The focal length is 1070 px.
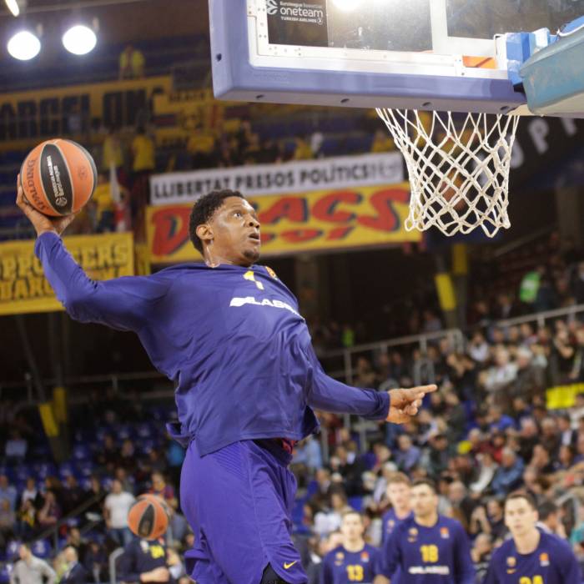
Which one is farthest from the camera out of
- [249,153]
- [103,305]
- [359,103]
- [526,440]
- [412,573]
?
[249,153]

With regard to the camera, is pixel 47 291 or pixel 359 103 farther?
pixel 47 291

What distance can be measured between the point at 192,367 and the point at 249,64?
45.5 inches

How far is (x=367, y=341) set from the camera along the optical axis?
2250cm

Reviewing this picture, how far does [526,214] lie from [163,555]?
53.3 feet

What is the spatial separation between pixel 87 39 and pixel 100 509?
811cm

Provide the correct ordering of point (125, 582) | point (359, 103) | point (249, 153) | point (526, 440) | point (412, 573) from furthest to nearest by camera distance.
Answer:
point (249, 153)
point (526, 440)
point (125, 582)
point (412, 573)
point (359, 103)

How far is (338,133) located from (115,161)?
348 centimetres

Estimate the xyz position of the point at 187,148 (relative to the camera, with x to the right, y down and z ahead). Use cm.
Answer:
(-168, -230, 1711)

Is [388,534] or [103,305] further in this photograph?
[388,534]

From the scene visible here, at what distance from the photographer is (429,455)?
1480 centimetres

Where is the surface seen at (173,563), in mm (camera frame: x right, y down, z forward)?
(-1306, 2983, 11703)

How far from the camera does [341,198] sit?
15.4 metres

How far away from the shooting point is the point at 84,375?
2450cm

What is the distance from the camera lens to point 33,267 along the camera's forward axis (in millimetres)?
15617

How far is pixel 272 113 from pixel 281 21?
44.2ft

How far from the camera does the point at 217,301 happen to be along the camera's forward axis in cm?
370

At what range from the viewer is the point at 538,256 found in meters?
21.7

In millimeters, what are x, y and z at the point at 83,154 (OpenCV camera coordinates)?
(-820, -540, 4195)

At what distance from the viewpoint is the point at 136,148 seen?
16922 mm

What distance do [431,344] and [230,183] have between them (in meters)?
5.54

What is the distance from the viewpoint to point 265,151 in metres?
16.3

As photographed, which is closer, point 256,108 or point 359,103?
point 359,103
